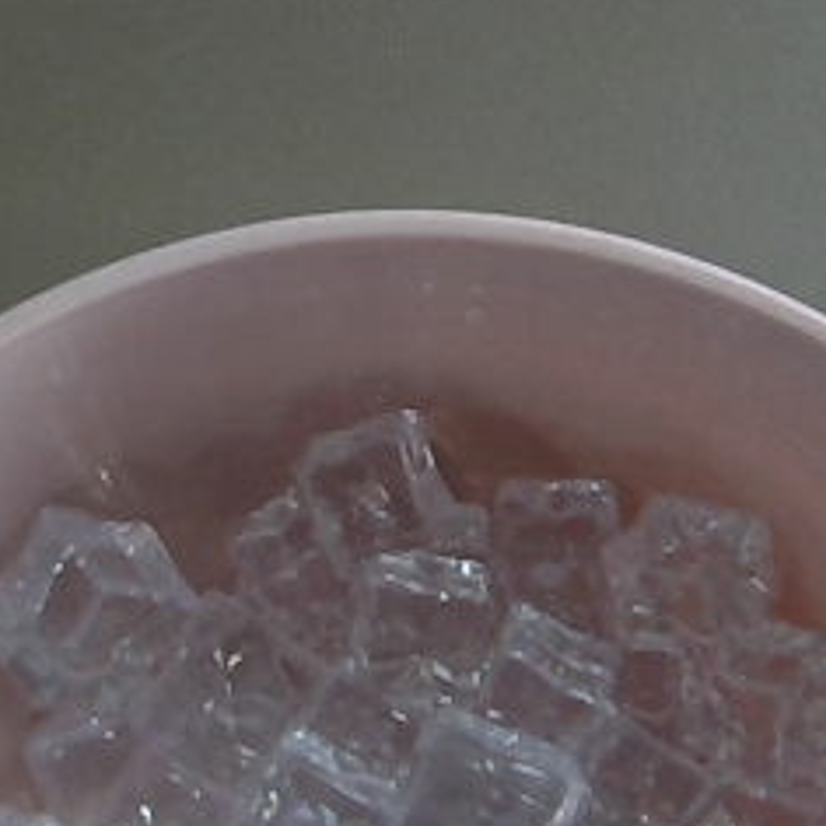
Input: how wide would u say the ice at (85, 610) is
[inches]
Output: About 1.2 inches
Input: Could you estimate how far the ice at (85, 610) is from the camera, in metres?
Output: About 0.250 metres
